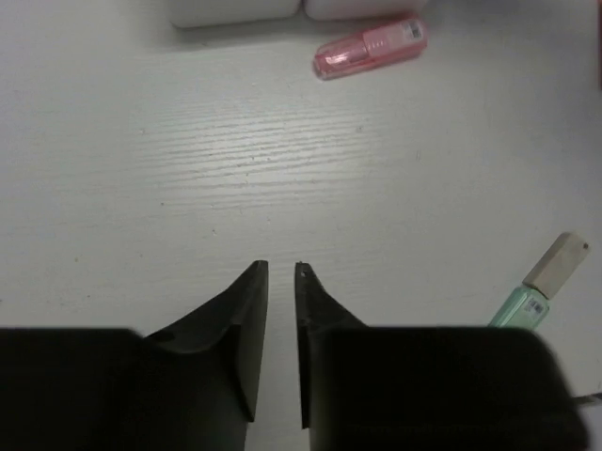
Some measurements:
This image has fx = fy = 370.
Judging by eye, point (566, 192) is 12 in from the camera.
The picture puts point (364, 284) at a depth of 11 in.
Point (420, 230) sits 11 in from the camera.
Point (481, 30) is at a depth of 11 in.
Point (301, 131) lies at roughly 10 in from the camera.
